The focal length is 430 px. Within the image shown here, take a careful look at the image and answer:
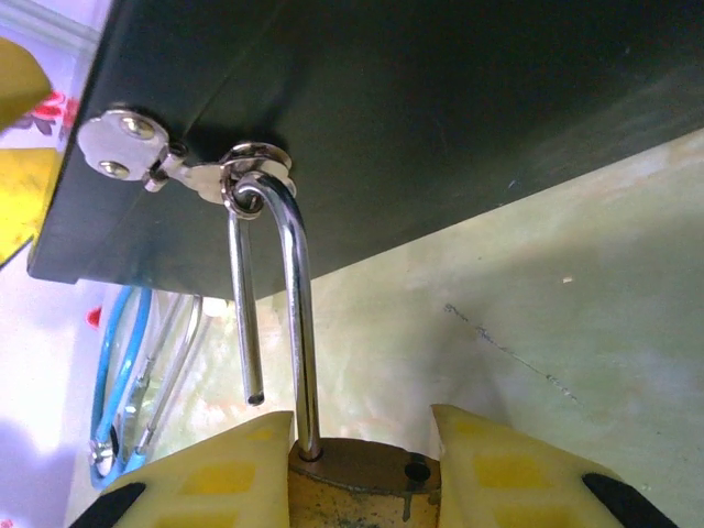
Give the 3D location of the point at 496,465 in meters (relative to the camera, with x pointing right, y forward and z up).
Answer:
(0.023, 0.068, -0.032)

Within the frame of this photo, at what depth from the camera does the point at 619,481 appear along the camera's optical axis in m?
0.061

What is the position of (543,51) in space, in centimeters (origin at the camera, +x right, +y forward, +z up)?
(2.6, 5.8, 2.9)

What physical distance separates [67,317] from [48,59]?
37.6cm

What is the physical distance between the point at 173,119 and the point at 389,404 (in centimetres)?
9.0

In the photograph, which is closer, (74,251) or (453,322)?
(453,322)

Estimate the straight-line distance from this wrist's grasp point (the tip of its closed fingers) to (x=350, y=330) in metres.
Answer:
0.050

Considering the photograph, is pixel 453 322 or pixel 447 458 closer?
pixel 447 458

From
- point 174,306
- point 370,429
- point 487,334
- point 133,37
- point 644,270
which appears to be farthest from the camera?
point 174,306

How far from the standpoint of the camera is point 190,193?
9.7cm

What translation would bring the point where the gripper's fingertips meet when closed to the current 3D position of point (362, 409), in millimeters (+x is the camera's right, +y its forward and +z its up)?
(0, 36, -7)

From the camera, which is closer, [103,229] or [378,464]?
[378,464]

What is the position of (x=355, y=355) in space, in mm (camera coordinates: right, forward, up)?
(0, 136, -29)

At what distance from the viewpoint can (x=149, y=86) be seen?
6.4cm

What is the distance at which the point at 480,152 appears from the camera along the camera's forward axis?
0.268 feet

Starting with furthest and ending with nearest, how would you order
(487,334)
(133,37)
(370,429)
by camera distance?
(370,429)
(487,334)
(133,37)

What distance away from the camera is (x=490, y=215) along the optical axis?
0.106 metres

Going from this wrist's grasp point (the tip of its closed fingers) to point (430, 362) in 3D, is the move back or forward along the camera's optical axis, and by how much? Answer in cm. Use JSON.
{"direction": "forward", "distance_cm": 1.9}

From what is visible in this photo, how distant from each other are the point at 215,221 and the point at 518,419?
3.48 inches

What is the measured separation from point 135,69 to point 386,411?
10.0cm

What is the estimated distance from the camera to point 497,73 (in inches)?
2.45

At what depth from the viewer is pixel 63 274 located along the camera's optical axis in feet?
0.502

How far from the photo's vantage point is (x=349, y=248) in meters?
0.131

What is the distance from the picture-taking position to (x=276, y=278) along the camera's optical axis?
16.0cm

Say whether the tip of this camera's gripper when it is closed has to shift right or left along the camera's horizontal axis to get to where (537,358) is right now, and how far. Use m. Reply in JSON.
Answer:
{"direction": "right", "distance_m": 0.037}

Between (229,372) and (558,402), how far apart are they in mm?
159

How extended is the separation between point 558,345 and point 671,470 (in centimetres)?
2.7
